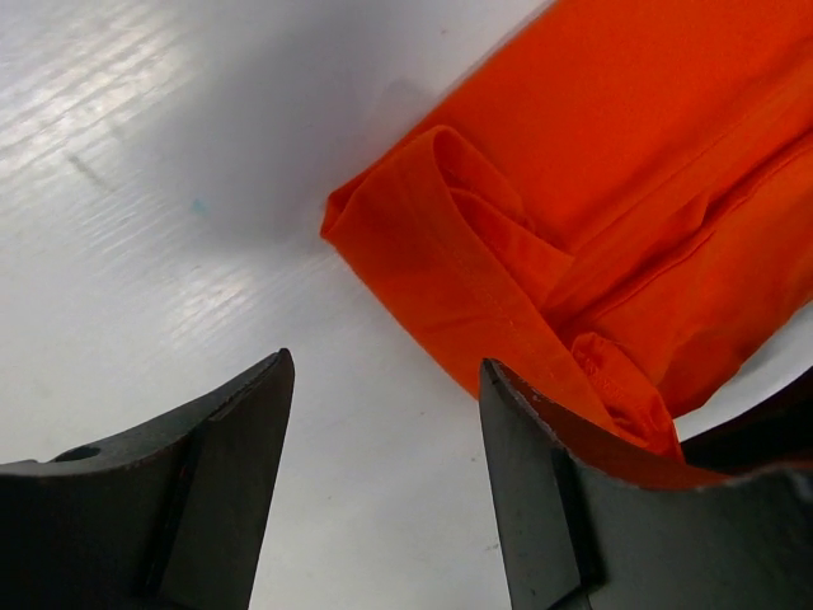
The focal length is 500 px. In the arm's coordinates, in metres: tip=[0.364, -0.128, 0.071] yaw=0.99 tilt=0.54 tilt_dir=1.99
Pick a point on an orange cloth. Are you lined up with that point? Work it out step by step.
Orange cloth: at (591, 223)
Where the gripper would land: (344, 289)
Gap right in the image ≈ 0.111 m
Gap up in the image ≈ 0.021 m
Image right, in the arm's axes = (cos(yaw), sin(yaw)) = (cos(0.99), sin(0.99)) = (0.549, 0.836)
Image up, in the arm's axes = (-sin(yaw), cos(yaw)) = (-0.836, 0.549)
Move = gap right × image right + gap up × image up = 0.111 × (0.549, 0.836) + 0.021 × (-0.836, 0.549) = (0.043, 0.104) m
Goal = tip + move = (0.364, -0.128) + (0.043, 0.104) = (0.407, -0.024) m
Length of the move = √(0.043² + 0.104²) = 0.113 m
Lined up (within 0.02 m)? 0.113 ≥ 0.02, so no
